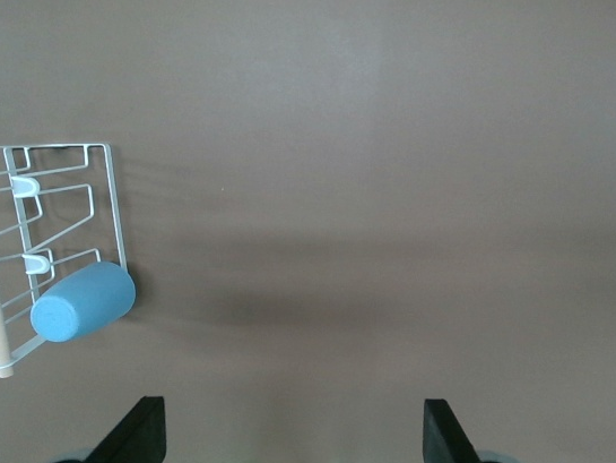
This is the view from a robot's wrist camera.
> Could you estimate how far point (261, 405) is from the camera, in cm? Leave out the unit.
66.7
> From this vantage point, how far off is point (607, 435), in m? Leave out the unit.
0.667
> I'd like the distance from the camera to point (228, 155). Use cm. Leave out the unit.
58.5
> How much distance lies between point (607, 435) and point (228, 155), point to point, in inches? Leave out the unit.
28.5
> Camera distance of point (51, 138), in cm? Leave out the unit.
58.6
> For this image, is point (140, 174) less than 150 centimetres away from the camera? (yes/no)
yes
